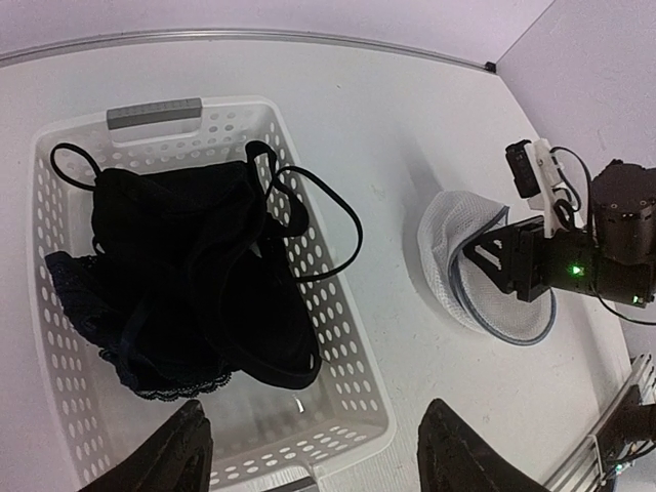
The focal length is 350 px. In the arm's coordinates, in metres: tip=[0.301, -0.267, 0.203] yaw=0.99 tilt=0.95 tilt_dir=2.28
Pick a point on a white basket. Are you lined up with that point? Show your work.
White basket: pixel (322, 427)
Where the gripper would land if lowered vertically: (232, 404)
Offset right in the picture ~ 0.074 m
Offset up in the picture ~ -0.018 m
Picture right, in the arm's axes = (cos(yaw), sin(yaw)) = (cos(0.99), sin(0.99)) = (0.549, 0.836)
Picture up, in the arm's axes = (-sin(yaw), cos(yaw)) = (-0.836, 0.549)
Move = offset right * picture right + offset up * picture up = 0.074 * (0.549, 0.836) + (-0.018) * (-0.836, 0.549) = (0.056, 0.052) m
Target = tip + move = (0.301, -0.267) + (0.056, 0.052) = (0.357, -0.215) m
Length of the move = sqrt(0.056**2 + 0.052**2) = 0.076 m
Lined up (within 0.02 m)? 0.076 >= 0.02, so no
